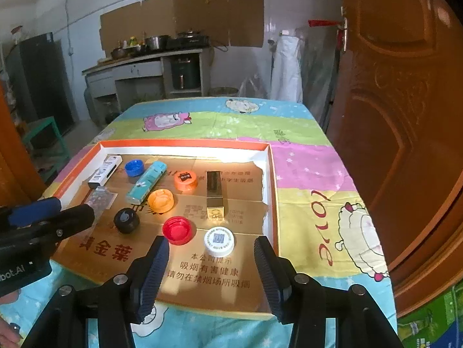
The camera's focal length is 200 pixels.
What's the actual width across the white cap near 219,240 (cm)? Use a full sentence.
The span of the white cap near 219,240 from edge to edge is 2.9 cm.
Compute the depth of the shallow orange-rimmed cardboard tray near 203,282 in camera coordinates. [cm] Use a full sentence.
The camera is separated from the shallow orange-rimmed cardboard tray near 203,282 by 16.9 cm.
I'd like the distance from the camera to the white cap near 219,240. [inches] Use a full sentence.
The white cap near 219,240 has a depth from the camera of 7.4 in.
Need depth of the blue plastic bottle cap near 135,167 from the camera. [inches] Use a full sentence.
Along the camera's viewing axis, the blue plastic bottle cap near 135,167 is 11.5 in out.
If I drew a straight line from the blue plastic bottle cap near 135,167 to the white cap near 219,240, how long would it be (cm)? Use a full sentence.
The estimated distance from the white cap near 219,240 to the blue plastic bottle cap near 135,167 is 18.4 cm.
